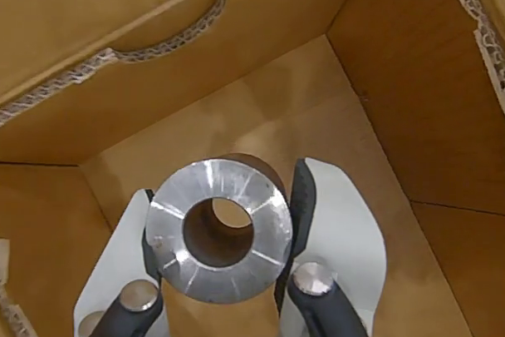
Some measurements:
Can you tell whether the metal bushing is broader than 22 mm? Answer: yes
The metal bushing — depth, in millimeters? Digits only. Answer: 103
